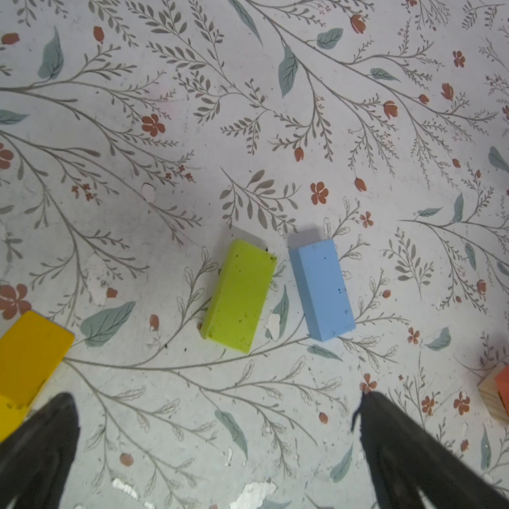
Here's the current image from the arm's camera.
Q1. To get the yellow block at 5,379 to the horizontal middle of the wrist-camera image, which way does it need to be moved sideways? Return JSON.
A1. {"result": "right"}

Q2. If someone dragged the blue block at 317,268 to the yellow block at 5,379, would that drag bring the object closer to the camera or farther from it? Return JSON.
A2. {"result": "closer"}

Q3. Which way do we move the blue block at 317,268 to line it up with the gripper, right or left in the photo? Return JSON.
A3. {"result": "left"}

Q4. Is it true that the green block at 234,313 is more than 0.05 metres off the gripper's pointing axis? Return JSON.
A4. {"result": false}

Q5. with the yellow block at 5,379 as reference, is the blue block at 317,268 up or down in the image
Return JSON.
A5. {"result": "up"}

